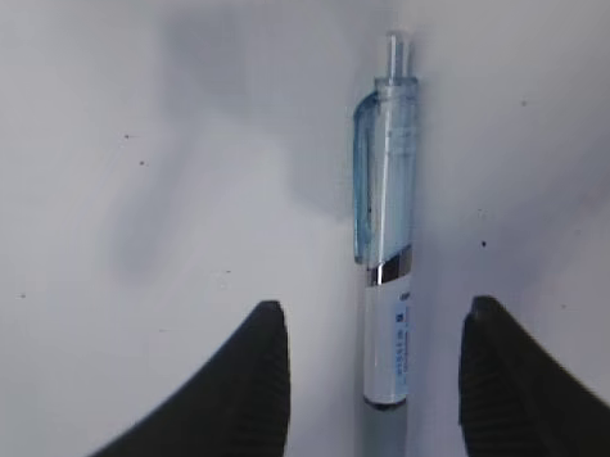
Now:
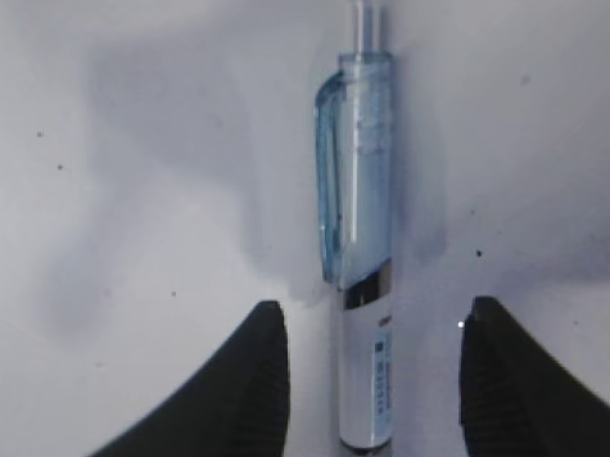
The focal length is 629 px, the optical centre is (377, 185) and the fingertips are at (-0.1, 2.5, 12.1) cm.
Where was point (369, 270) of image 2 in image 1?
[392, 254]
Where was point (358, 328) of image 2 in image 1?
[382, 301]
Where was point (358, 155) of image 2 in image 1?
[388, 158]
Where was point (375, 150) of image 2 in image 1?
[402, 154]
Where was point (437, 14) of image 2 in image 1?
[456, 47]
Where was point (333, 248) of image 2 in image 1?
[363, 235]
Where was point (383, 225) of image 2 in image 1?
[406, 217]
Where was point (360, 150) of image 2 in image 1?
[389, 154]
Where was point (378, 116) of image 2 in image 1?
[405, 127]
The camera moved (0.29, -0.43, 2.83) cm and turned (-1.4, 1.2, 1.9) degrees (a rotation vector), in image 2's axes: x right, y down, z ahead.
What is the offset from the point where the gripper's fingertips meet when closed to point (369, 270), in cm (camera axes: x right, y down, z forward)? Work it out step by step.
Same point in image 1: (392, 254)
Lens distortion: small
With the camera's turn undone = (392, 254) rotated by (1.4, -1.2, -1.9) degrees = (381, 238)
Shift in y = 238 - 270 = -32 px
Pixels from centre = 238 - 185 = 53 px
Depth = (focal length * move down - pixels from centre * move ahead) / shift = (629 * (-0.43) - 53 * 2.83) / (-32) = (-270.47 - 149.99) / (-32) = -420.46 / (-32) = 13.1 cm
Right of the camera = (x - centre x) * depth / focal length = (369 - 377) * 13.1 / 629 = -0.2 cm
Down from the camera = (y - centre y) * depth / focal length = (270 - 185) * 13.1 / 629 = 1.8 cm
From the fingertips = (right, down, depth) - fingertips = (-0.2, 1.8, 13.1) - (-0.1, 2.5, 12.1) = (-0.1, -0.7, 1.0) cm
Between the fingers? maybe
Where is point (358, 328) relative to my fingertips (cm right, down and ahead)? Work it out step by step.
Same point in image 1: (382, 301)
Lens distortion: small
With the camera's turn undone = (382, 301) rotated by (1.4, -1.2, -1.9) degrees = (372, 285)
Shift in y = 285 - 328 = -43 px
Pixels from centre = 285 - 185 = 100 px
Depth = (focal length * move down - pixels from centre * move ahead) / shift = (629 * (-0.43) - 100 * 2.83) / (-43) = (-270.47 - 283) / (-43) = -553.47 / (-43) = 12.9 cm
Right of the camera = (x - centre x) * depth / focal length = (358 - 377) * 12.9 / 629 = -0.4 cm
Down from the camera = (y - centre y) * depth / focal length = (328 - 185) * 12.9 / 629 = 2.9 cm
From the fingertips = (right, down, depth) - fingertips = (-0.4, 2.9, 12.9) - (-0.1, 2.5, 12.1) = (-0.3, 0.4, 0.8) cm
Between the fingers? maybe
